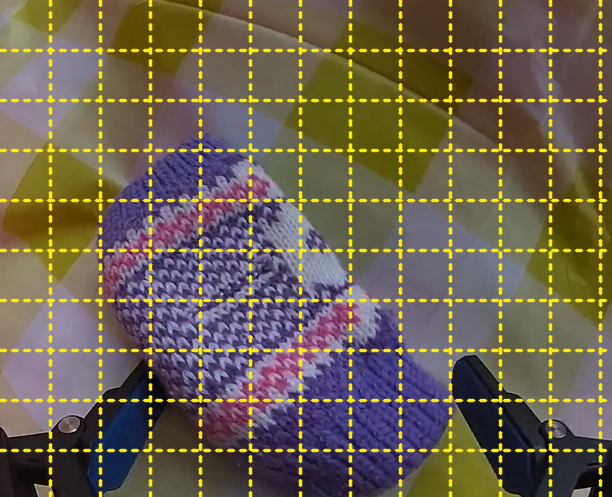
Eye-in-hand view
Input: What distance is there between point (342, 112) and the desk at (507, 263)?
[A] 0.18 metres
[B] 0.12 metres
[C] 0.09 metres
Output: [C] 0.09 metres
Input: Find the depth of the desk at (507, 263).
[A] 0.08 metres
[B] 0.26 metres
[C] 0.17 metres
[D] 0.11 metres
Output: [D] 0.11 metres
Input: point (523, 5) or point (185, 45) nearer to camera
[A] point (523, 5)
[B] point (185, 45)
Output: [A] point (523, 5)
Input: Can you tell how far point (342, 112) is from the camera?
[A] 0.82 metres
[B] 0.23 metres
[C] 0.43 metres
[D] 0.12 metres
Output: [D] 0.12 metres
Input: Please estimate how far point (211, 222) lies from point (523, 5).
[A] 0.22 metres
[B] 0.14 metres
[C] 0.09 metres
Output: [B] 0.14 metres
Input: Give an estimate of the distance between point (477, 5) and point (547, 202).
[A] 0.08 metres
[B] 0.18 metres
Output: [A] 0.08 metres
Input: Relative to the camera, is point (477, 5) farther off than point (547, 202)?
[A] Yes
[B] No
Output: [B] No
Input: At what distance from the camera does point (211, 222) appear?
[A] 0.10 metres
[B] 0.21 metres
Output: [A] 0.10 metres
